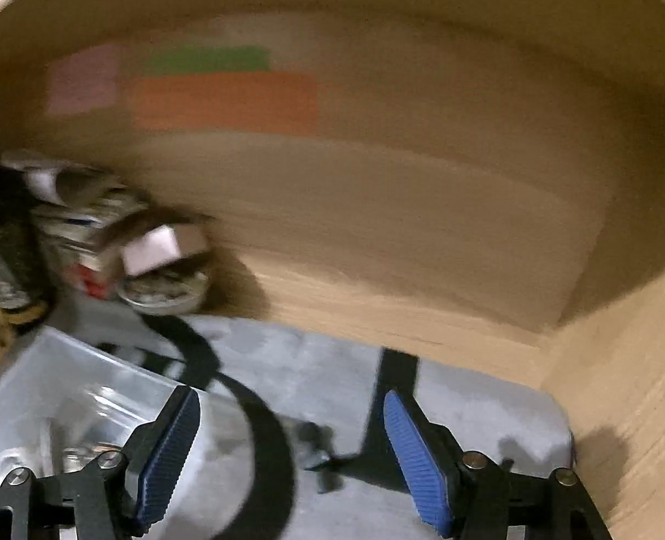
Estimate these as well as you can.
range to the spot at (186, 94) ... 11.8 inches
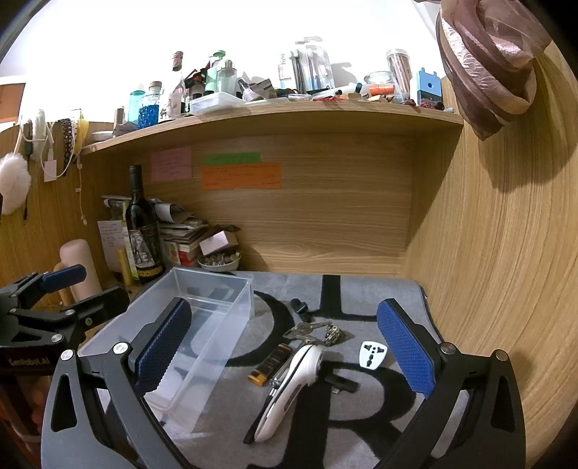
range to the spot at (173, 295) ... 15.1 inches
